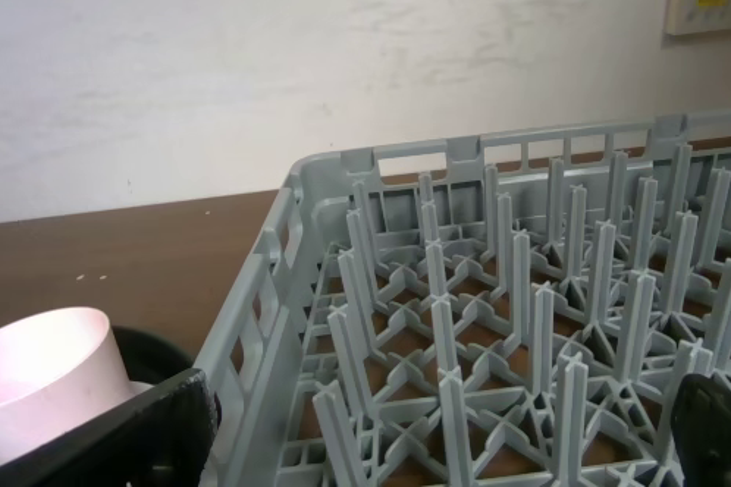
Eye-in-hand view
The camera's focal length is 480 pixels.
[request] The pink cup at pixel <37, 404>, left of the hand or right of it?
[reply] left
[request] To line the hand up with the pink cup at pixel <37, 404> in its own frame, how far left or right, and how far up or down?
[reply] 18.7 centimetres to the left, 9.8 centimetres down
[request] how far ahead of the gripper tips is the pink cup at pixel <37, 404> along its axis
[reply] 9.2 centimetres
